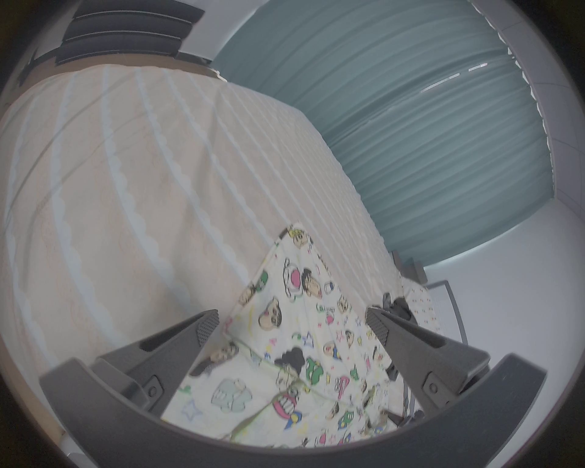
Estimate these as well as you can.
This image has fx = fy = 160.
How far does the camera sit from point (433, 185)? 105.3 centimeters
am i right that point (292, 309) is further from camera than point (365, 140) nope
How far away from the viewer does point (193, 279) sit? 14.9 centimeters
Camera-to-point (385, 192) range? 126.4 centimeters
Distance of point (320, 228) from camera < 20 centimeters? nope
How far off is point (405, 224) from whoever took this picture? 133.5 centimeters
